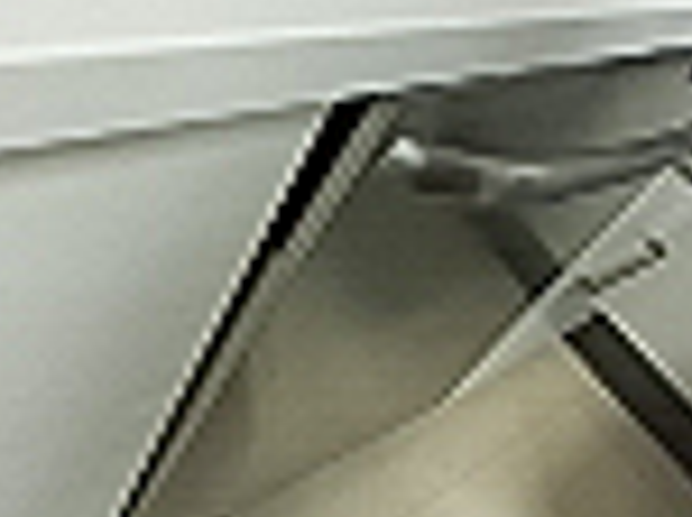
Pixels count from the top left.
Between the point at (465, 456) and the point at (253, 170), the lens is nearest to the point at (253, 170).
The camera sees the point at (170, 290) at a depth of 19.0 inches.
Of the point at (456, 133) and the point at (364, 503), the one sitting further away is the point at (364, 503).
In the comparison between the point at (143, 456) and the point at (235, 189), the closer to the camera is the point at (235, 189).
